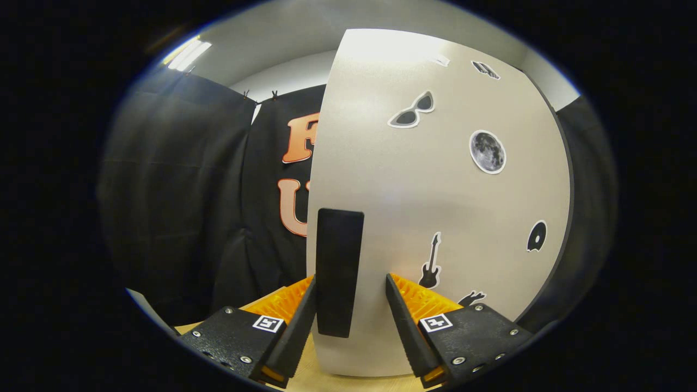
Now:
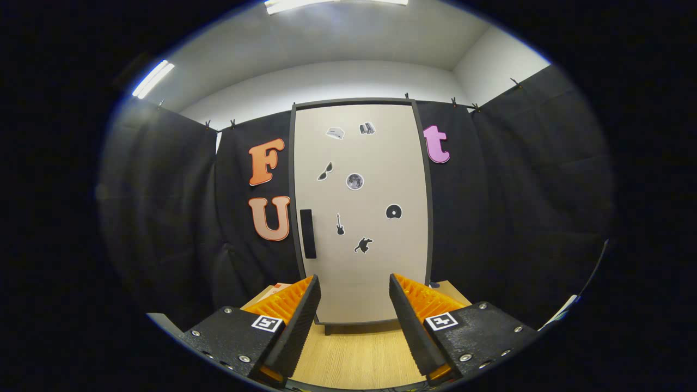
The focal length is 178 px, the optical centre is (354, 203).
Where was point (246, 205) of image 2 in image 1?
[275, 186]
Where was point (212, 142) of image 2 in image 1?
[248, 114]
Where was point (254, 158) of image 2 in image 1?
[292, 131]
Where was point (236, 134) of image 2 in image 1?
[277, 106]
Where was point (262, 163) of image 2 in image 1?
[302, 137]
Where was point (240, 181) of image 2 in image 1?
[272, 157]
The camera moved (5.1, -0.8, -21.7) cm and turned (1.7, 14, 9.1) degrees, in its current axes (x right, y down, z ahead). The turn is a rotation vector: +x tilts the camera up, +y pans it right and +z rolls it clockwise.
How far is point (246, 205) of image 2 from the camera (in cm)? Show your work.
Match in image 1: (275, 186)
Lens distortion: too large to triangulate
Depth by eye ≈ 89.5 cm
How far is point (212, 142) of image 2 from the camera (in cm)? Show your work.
Match in image 1: (248, 114)
Lens distortion: too large to triangulate
Depth by eye ≈ 88.5 cm
